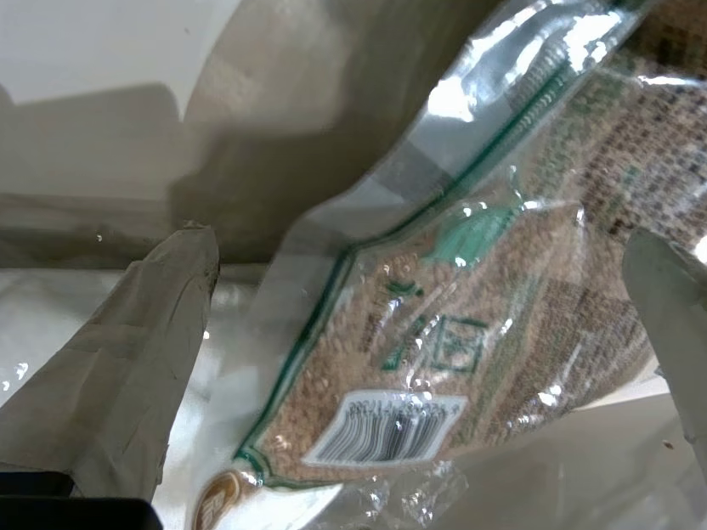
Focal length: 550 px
Operator: I want to know how far the spot at (58, 34) is from the camera. In cm, please. A rough figure will do. Digits only.
Robot: 15
Operator: What's the 3D distance the spot at (58, 34) to the spot at (50, 65), in cm? A rough figure will do. Digits only.
Robot: 1
Operator: Report the depth value at the spot at (14, 15). In cm, please. A rough figure will do. Digits only.
Robot: 15
Operator: Estimate the true distance between the spot at (3, 55) and the spot at (14, 15). In cm, please. A rough figure will do. Digits only.
Robot: 1
Operator: depth of the spot at (50, 65)
In cm, please. A rough figure will do. Digits only.
Robot: 16
